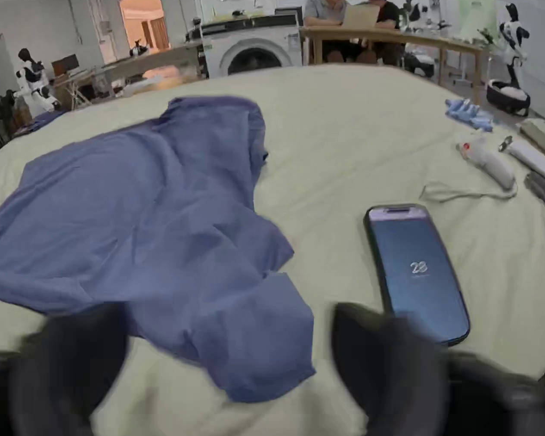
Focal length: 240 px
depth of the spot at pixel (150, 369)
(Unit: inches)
About 5.6in
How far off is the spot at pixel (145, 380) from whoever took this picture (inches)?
About 5.3in
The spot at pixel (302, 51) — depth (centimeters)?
About 129.3cm
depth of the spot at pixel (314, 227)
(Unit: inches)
About 9.6in
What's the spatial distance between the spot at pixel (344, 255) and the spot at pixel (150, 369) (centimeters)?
About 18.3cm
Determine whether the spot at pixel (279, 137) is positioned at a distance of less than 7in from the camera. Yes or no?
No
